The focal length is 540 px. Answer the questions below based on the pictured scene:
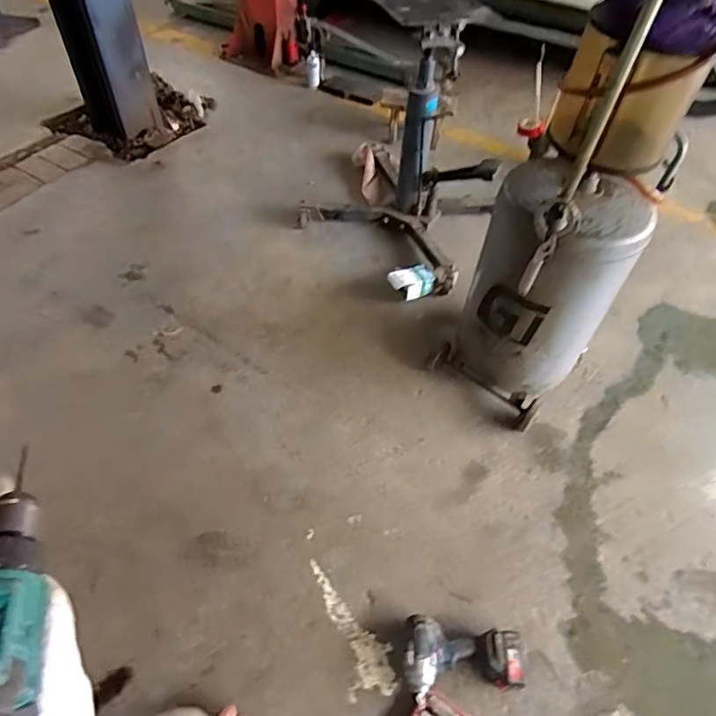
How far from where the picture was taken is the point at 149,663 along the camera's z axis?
126.8cm

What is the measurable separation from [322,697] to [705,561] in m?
1.059

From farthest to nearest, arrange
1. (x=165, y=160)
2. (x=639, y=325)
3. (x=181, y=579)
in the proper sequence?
(x=165, y=160)
(x=639, y=325)
(x=181, y=579)

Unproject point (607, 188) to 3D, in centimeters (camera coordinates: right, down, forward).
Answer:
(59.1, -40.1, 128.7)

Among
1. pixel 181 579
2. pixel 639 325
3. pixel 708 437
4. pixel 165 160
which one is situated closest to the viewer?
pixel 181 579

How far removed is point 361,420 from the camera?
5.536ft

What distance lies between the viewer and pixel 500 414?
1.675 meters

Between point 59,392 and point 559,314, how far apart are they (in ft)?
4.854

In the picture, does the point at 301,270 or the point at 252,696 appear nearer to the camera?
the point at 252,696

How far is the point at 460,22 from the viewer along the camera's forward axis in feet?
5.617

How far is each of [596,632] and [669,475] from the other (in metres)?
0.542

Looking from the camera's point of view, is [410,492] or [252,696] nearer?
[252,696]

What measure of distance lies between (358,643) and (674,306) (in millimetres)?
1668

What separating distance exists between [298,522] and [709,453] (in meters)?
1.258

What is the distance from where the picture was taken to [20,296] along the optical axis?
1997 mm

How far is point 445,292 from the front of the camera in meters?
2.023

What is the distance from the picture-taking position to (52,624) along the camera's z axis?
33.8cm

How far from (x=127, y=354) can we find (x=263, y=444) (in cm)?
58.2

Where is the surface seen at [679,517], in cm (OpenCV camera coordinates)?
(90.8, 45.1, 153.3)

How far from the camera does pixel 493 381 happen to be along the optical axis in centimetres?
167.1

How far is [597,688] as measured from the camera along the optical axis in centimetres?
126.5

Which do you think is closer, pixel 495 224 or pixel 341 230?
pixel 495 224

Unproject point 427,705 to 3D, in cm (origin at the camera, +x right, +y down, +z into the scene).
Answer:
(15.6, 77.6, 121.2)
